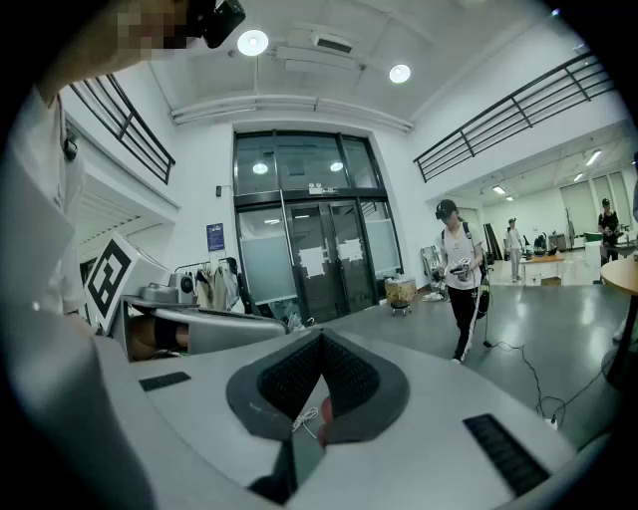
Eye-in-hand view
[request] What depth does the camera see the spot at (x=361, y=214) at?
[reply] roughly 320.1 cm
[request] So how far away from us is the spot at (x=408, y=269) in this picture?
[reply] roughly 322.9 cm
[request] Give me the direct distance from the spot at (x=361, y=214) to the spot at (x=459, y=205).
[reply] roughly 424.0 cm
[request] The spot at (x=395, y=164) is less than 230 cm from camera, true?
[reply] nope
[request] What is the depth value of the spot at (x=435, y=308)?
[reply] roughly 226.1 cm
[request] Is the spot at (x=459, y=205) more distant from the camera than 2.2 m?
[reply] yep
